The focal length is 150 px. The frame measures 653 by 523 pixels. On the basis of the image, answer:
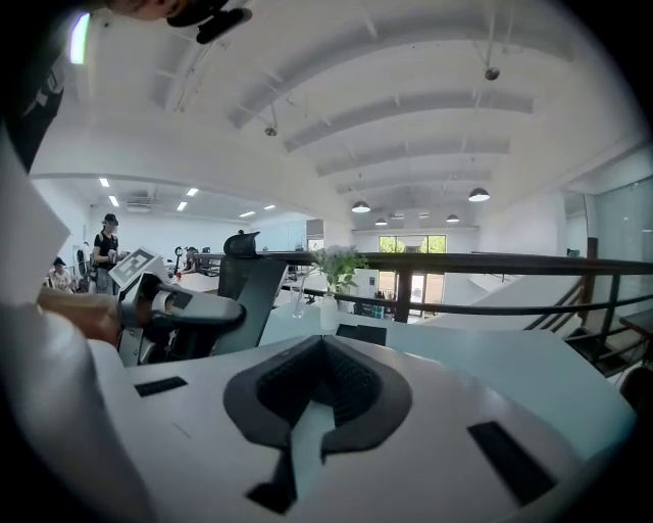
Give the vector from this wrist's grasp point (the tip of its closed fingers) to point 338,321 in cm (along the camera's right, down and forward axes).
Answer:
(5.6, 19.4, 48.7)

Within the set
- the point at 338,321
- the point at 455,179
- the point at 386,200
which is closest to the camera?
the point at 338,321

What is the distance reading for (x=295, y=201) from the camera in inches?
166.36

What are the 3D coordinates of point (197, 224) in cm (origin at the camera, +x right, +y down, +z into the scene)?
(-446.8, -123.4, 438.2)

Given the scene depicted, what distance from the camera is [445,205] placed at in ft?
15.403

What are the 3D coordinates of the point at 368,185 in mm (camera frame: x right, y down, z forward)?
(1395, -2425, 4656)

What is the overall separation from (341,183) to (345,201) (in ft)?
3.588

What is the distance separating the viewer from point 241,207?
5173 mm

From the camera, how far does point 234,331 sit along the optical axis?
0.479ft

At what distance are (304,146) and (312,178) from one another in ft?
3.867

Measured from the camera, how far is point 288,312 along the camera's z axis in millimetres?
679

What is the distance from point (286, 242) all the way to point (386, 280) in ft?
14.411

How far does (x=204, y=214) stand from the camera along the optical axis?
448.4cm

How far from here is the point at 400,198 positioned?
5113 mm

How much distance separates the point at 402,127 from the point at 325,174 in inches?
99.57

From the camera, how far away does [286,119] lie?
240.9 centimetres

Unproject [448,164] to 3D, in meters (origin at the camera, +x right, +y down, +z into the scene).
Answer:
(3.218, -2.493, 3.044)

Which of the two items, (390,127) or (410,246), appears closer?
(390,127)

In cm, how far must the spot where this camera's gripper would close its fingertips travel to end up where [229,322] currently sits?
10.6

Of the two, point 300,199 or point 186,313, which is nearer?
point 186,313

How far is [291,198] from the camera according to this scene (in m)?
4.092

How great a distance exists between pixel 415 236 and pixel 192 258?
7.346 meters

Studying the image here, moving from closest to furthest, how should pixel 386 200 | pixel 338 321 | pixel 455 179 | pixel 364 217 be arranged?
pixel 338 321, pixel 455 179, pixel 386 200, pixel 364 217

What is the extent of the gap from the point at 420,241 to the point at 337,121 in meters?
5.313

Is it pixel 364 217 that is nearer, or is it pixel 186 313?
pixel 186 313

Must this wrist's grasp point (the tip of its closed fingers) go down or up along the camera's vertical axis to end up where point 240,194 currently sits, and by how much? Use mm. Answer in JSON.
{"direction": "up", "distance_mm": 1513}

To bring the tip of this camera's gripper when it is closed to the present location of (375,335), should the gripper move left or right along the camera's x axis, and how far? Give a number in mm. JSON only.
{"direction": "right", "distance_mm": 120}
